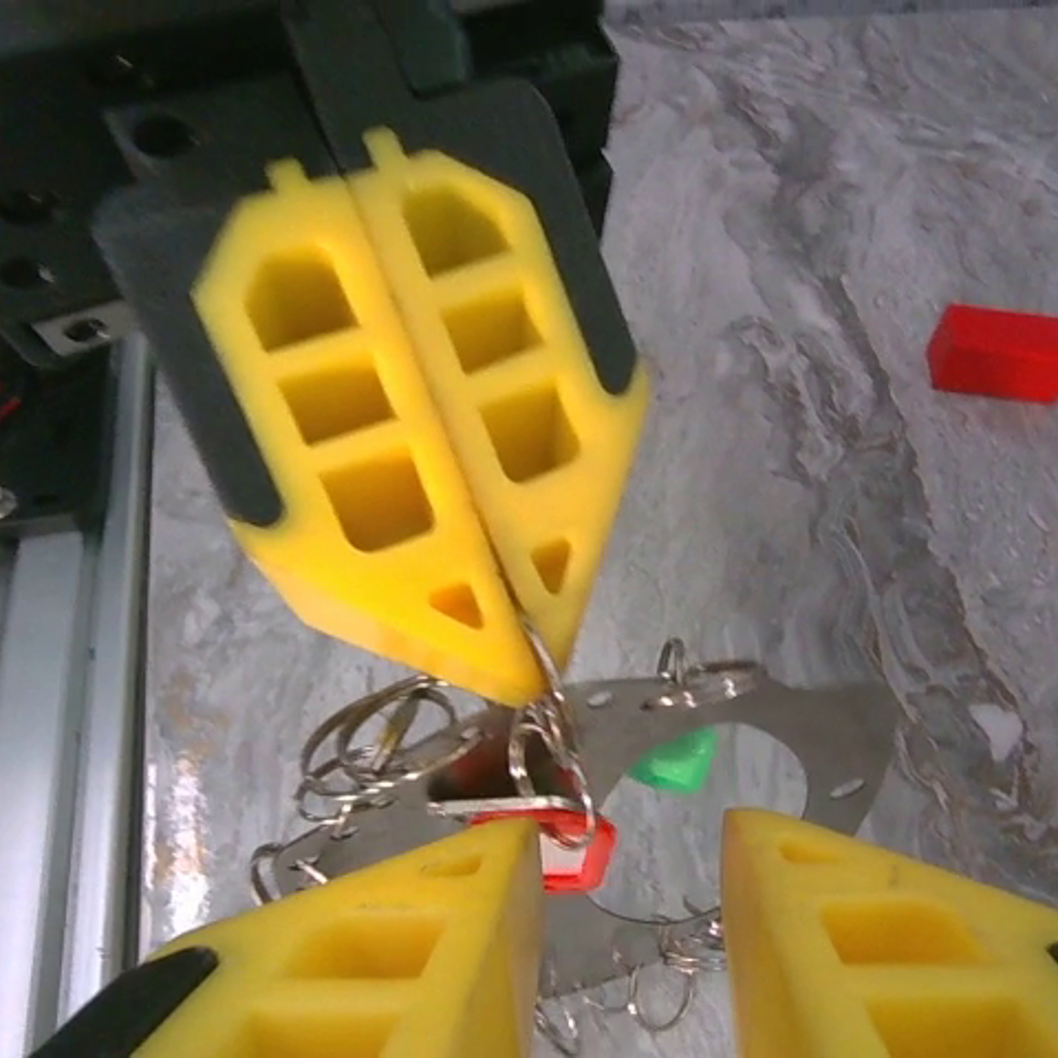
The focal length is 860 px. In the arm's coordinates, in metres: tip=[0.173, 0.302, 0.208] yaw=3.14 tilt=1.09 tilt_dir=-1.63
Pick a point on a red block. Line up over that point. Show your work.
Red block: at (1003, 353)
Going straight down, the gripper lands at: (564, 1054)
Offset right in the image ≈ 0.191 m
Offset up in the image ≈ 0.267 m
Image right, in the arm's axes = (cos(yaw), sin(yaw)) = (cos(3.14), sin(3.14)) = (-1.000, 0.002)
Image up, in the arm's axes = (-sin(yaw), cos(yaw)) = (-0.002, -1.000)
Move = offset right · image right + offset up · image up = 0.191 · (-1.000, 0.002) + 0.267 · (-0.002, -1.000) = (-0.192, -0.267) m
Goal = tip + move = (0.173, 0.302) + (-0.192, -0.267) = (-0.019, 0.035) m
Length of the move = √((-0.192)² + (-0.267)²) = 0.329 m
Already lined up (within 0.02 m)? 0.329 ≥ 0.02, so no
